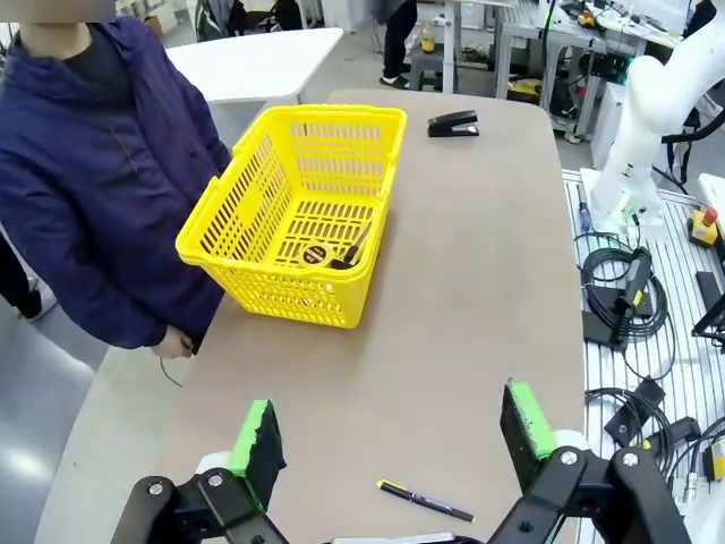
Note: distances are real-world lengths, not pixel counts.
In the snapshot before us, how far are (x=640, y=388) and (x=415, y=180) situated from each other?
0.617m

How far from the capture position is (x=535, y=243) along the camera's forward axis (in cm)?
69.4

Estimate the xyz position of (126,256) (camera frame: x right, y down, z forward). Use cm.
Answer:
(-42.4, -3.3, 65.8)

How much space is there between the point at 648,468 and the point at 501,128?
0.965 metres

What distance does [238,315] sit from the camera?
25.71 inches

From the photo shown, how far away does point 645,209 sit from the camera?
83.9 cm

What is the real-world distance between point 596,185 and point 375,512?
35.23 inches

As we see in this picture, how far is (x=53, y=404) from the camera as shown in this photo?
1.509 meters

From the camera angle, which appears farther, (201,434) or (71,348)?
(71,348)

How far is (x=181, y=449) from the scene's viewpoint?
52.3 cm

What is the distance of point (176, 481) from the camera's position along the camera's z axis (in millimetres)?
493

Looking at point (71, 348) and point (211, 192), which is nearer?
point (211, 192)

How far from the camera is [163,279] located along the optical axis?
0.737 m

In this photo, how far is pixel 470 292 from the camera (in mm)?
644

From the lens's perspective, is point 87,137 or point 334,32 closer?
point 87,137

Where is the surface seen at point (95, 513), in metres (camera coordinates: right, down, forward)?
(-1.063, 0.958, 1.191)

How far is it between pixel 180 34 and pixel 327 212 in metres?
4.440

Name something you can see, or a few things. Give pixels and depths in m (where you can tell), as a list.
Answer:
- tape measure (315, 254): 0.681 m
- utility knife (350, 249)
